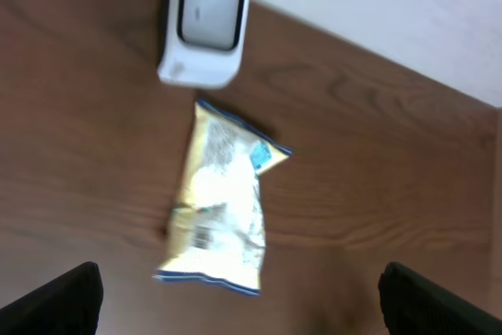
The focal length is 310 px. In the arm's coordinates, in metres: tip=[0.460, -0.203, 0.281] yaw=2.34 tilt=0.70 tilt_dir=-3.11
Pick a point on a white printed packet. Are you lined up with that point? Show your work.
White printed packet: pixel (215, 222)
Going straight down, the gripper lands at: (111, 208)
Error right in the picture ~ 0.109 m
Error up in the picture ~ -0.015 m
Picture right, in the arm's axes = (cos(yaw), sin(yaw)) = (cos(2.34), sin(2.34)) = (-0.696, 0.718)
Picture up, in the arm's axes = (-sin(yaw), cos(yaw)) = (-0.718, -0.696)
Move = error right * picture right + error up * picture up = 0.109 * (-0.696, 0.718) + (-0.015) * (-0.718, -0.696) = (-0.065, 0.089) m
New position = tip + move = (0.460, -0.203) + (-0.065, 0.089) = (0.395, -0.114) m
Distance to move = sqrt((-0.065)**2 + 0.089**2) = 0.110 m
Lined up (within 0.02 m)? 0.110 >= 0.02, so no
